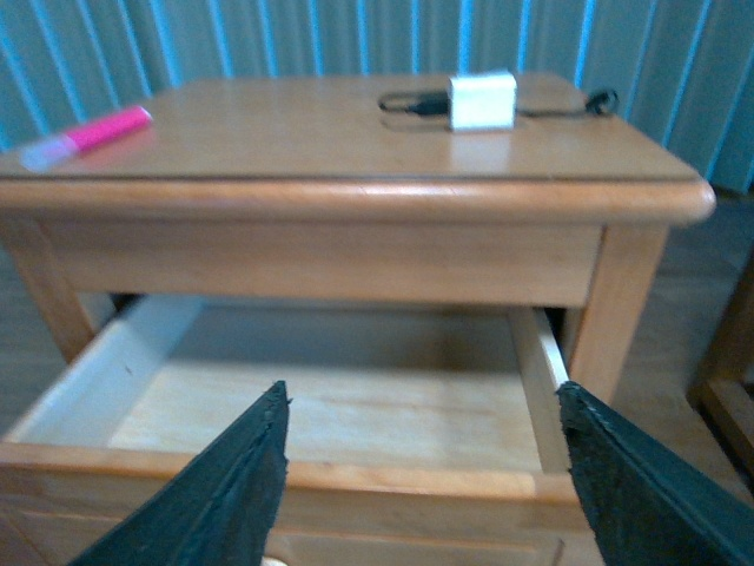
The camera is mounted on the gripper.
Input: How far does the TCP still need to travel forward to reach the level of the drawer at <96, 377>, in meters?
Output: 0.198 meters
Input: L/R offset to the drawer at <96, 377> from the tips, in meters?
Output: Left 0.224 meters
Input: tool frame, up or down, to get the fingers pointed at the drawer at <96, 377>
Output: Down
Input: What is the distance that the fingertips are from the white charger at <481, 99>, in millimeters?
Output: 308 millimeters
